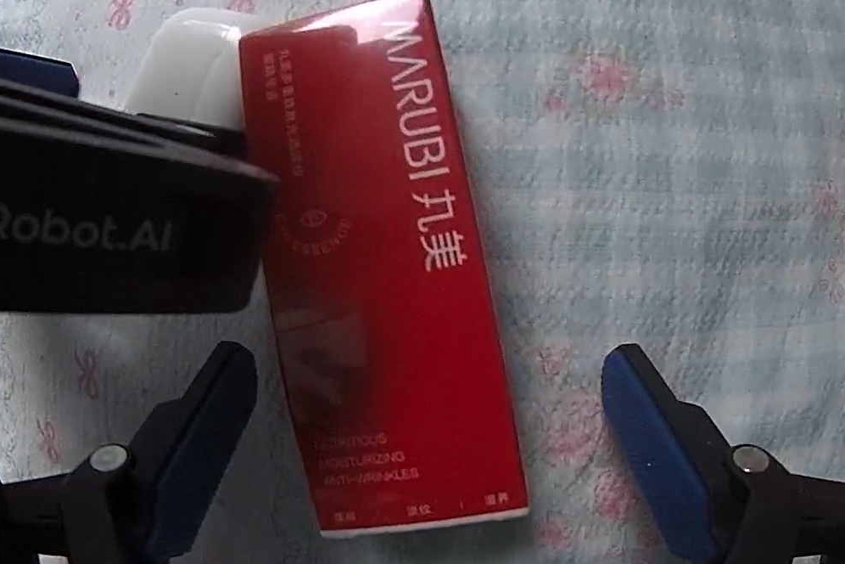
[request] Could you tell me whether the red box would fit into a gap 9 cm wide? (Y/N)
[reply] Y
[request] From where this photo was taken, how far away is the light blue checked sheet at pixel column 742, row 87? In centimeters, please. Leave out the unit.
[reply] 13.2
